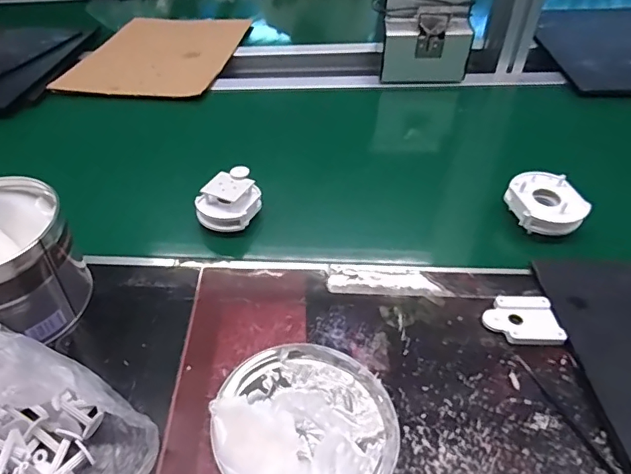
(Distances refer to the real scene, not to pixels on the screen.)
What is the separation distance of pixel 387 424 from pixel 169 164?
2.105 ft

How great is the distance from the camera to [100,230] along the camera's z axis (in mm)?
938

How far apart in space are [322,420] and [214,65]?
68.7 cm

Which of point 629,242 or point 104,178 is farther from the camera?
point 104,178

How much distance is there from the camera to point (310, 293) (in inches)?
18.08

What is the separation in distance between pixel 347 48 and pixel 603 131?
0.42 metres

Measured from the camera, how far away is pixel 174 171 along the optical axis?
33.92 inches

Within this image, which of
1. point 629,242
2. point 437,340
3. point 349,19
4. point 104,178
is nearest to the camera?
point 437,340

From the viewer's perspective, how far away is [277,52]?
91.5cm

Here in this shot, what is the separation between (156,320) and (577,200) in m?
0.42

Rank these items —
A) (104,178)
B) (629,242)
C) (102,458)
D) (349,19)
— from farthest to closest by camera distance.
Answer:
(349,19) → (104,178) → (629,242) → (102,458)

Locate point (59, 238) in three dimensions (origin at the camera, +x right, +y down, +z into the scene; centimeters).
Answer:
(-21.3, 0.1, 37.9)

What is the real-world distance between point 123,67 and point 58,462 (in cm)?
69.9

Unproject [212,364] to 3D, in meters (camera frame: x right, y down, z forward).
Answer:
(-0.086, 0.104, 0.395)

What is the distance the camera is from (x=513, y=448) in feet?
1.19

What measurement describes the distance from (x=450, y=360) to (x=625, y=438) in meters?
0.12

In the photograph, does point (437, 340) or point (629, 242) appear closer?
point (437, 340)

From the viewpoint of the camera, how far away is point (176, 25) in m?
1.02

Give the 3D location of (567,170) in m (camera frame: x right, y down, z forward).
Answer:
(0.377, -0.102, 0.821)

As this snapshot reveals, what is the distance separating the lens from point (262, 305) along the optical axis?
44.7cm

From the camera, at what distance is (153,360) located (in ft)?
1.30

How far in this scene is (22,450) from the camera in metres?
0.32
